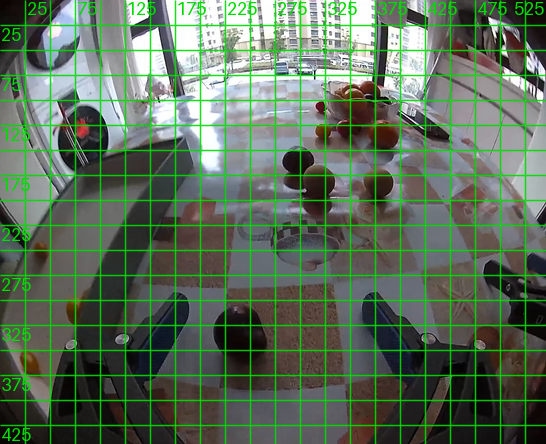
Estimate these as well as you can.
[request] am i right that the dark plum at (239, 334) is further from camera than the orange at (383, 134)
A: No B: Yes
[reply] A
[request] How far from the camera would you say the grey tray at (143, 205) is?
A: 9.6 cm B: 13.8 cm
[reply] B
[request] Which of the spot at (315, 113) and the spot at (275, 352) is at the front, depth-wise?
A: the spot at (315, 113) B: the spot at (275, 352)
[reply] B
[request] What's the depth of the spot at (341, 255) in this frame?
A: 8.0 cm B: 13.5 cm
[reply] B
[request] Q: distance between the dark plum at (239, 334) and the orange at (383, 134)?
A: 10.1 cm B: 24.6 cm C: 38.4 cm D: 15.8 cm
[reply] B
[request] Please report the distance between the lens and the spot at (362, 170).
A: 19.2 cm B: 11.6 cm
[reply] A
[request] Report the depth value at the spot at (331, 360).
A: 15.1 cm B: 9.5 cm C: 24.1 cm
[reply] B
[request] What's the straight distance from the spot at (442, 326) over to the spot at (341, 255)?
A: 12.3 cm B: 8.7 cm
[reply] B
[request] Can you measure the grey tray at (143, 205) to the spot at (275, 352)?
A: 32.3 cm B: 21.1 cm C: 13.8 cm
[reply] C
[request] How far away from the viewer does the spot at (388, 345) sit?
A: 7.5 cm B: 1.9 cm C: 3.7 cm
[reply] A
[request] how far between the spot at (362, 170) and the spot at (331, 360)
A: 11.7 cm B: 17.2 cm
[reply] B
